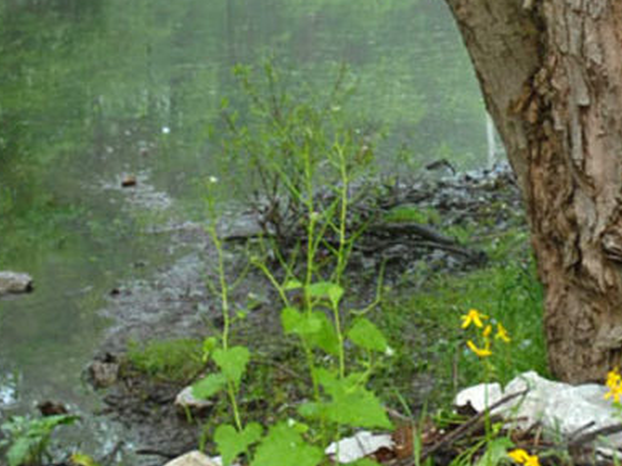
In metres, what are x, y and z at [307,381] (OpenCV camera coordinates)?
(-0.01, 0.60, 5.24)

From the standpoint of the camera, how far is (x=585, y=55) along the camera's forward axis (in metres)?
3.23

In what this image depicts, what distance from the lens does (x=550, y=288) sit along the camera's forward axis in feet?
11.9

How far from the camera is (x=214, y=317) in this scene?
657cm

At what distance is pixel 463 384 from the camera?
4785 mm

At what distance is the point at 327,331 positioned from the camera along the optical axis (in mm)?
2390

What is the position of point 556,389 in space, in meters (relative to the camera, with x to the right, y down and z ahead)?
(0.59, 0.38, 3.04)

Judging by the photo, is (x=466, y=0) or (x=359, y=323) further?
(x=466, y=0)

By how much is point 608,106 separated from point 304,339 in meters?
1.19

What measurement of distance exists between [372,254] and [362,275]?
0.93 feet

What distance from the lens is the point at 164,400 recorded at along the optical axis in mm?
5591

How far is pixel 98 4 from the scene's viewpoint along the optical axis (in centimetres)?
1917

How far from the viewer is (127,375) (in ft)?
19.3

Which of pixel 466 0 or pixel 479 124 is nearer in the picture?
pixel 466 0

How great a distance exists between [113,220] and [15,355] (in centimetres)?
217

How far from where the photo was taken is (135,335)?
6352 mm

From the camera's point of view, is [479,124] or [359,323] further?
[479,124]

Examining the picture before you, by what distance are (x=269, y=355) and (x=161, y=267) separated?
177 centimetres

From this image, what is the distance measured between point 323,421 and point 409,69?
1080cm

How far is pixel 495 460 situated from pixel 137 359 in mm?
3754

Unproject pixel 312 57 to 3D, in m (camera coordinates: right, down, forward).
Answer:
(0.03, -1.88, 13.72)

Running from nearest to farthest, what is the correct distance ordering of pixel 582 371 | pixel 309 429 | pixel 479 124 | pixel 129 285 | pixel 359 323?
pixel 359 323, pixel 309 429, pixel 582 371, pixel 129 285, pixel 479 124

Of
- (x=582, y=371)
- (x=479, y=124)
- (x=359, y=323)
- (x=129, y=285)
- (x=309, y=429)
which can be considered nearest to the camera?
(x=359, y=323)
